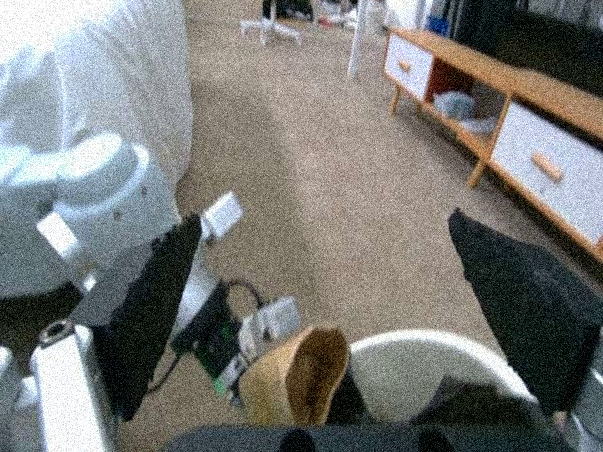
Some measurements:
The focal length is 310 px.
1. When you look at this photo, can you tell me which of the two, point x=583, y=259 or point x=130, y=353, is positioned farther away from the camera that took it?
point x=583, y=259
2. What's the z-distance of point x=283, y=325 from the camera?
12.7 inches
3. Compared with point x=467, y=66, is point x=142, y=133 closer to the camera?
yes
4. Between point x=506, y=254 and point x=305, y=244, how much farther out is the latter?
37.9 inches
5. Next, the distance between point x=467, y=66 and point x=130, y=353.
66.1 inches
